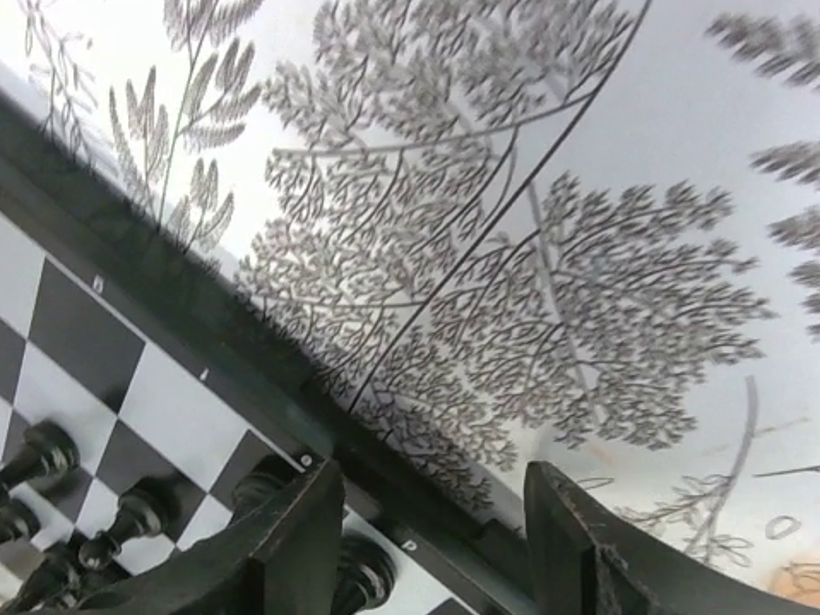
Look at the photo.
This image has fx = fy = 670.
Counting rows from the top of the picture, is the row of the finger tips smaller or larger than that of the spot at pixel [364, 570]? smaller
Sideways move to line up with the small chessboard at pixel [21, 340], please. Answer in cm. 11.1 left
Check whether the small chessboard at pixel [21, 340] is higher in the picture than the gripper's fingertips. yes
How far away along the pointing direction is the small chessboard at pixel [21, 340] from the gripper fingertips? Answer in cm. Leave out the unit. 4.7
